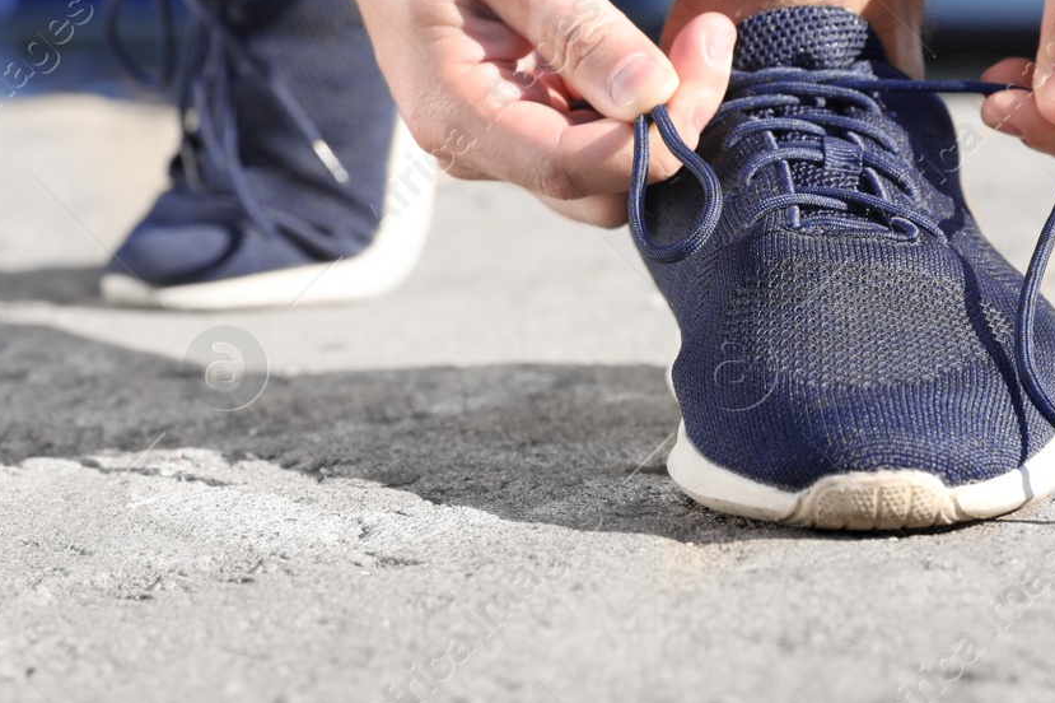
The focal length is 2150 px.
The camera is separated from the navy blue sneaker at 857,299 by 0.579 metres.
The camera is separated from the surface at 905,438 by 0.541 metres.
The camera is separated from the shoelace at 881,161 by 0.625 metres.
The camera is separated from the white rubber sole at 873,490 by 0.537 metres.
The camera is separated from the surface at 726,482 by 0.558 metres.
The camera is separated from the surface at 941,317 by 0.577 metres.
